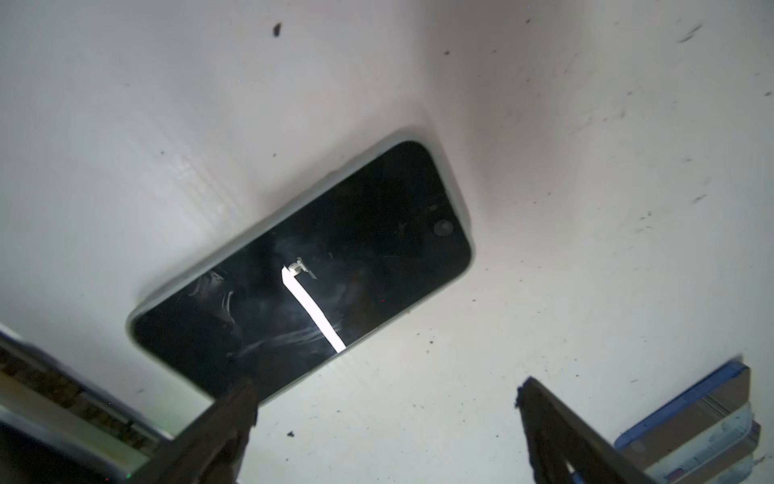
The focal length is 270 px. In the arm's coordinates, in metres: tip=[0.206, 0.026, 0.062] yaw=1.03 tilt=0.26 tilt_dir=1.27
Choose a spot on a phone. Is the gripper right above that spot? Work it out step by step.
Phone: pixel (301, 269)
Going straight down, the gripper lands at: (359, 308)
Gap right in the picture ≈ -0.025 m
Gap up in the picture ≈ 0.024 m
Picture right, in the arm's axes = (cos(yaw), sin(yaw)) = (cos(1.03), sin(1.03)) = (0.515, 0.857)
Picture up, in the arm's axes = (-sin(yaw), cos(yaw)) = (-0.857, 0.515)
Move = gap right · picture right + gap up · picture up = -0.025 · (0.515, 0.857) + 0.024 · (-0.857, 0.515) = (-0.033, -0.009) m
Goal = tip + move = (0.206, 0.026) + (-0.033, -0.009) = (0.173, 0.017) m
Distance to move = √((-0.033)² + (-0.009)²) = 0.034 m
Lined up (within 0.02 m)? 0.034 ≥ 0.02, so no
